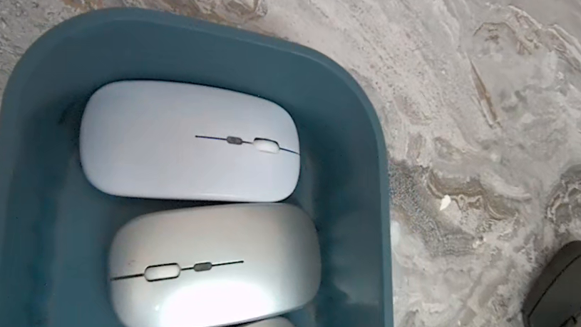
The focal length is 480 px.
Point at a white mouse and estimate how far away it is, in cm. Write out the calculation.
Pixel: (171, 141)
Opposite edges: (80, 136), (299, 145)
Size in the image = √((299 − 80)² + (145 − 136)²) = 219 px
Real size ≈ 10.9 cm
Depth = focal length × real size ÷ size in the image = 480 × 10.9 ÷ 219 = 23.9 cm
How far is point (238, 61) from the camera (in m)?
0.240
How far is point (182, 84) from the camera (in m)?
0.249
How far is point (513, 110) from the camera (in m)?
0.392
